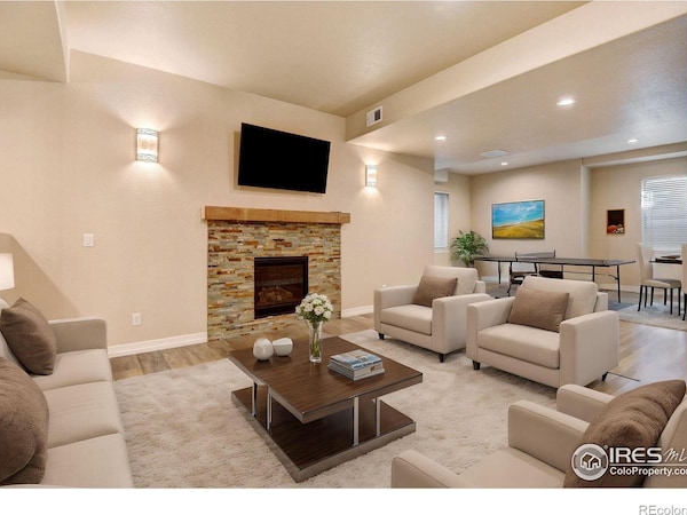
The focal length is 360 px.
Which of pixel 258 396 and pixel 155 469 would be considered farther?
pixel 258 396

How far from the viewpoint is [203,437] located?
2.09 metres

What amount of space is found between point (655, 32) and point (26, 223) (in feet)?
16.8

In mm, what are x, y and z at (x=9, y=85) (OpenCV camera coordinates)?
(-2832, -1462, 3077)

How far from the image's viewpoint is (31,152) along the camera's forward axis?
125 inches

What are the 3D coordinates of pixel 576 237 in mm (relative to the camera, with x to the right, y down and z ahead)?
(4775, -410, 7352)

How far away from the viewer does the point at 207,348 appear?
3.83m

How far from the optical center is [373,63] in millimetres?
3608

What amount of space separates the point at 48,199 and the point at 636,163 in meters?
9.11

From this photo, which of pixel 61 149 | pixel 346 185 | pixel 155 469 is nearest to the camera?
pixel 155 469

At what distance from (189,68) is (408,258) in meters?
4.04

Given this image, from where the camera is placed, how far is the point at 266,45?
326 cm

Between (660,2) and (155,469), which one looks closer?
(155,469)

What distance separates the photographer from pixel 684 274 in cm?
449

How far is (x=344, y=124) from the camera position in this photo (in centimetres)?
522

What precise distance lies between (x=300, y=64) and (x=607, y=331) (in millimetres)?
3620

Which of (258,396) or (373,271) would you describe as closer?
(258,396)

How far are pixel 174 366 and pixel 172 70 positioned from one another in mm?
2976

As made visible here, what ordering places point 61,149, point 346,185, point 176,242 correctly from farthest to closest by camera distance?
point 346,185 > point 176,242 > point 61,149

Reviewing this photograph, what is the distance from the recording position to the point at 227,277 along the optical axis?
424 cm

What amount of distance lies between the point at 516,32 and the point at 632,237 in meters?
5.91

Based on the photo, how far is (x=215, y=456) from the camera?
1907 mm

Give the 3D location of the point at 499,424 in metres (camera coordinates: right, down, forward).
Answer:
(0.96, 1.02, 2.20)
